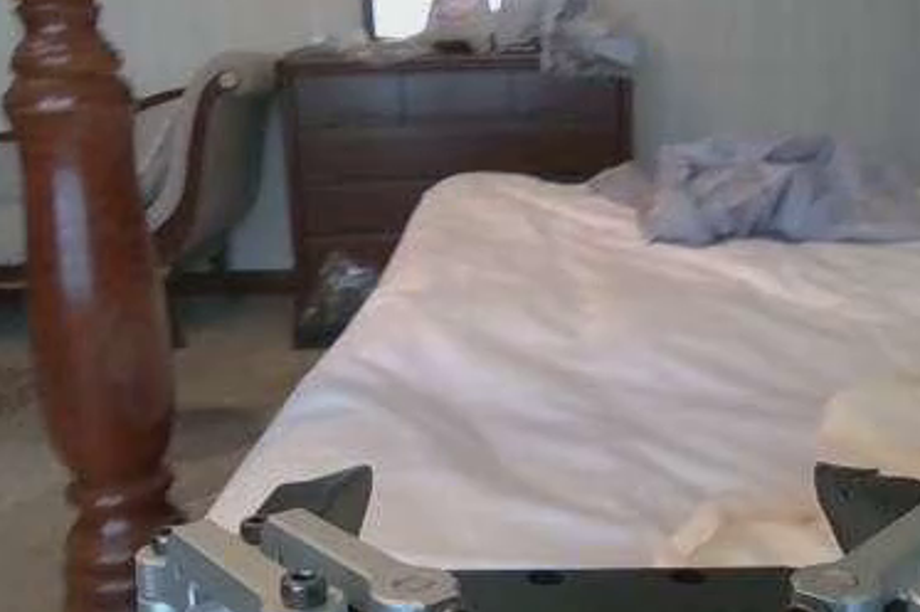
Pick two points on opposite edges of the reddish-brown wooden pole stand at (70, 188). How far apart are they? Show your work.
Real size ≈ 7.3 cm
Edges: (26, 194), (134, 181)
Size in the image = sqrt((134 - 26)^2 + (194 - 181)^2) = 109 px
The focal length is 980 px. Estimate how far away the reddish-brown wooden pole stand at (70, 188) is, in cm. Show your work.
Depth = focal length * real size / size in the image = 980 * 7.3 / 109 = 65.6 cm
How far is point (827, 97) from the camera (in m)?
3.763
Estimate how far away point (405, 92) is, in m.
3.202
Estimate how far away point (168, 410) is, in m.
0.753
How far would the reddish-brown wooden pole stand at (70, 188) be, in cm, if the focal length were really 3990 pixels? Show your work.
Depth = focal length * real size / size in the image = 3990 * 7.3 / 109 = 267.2 cm
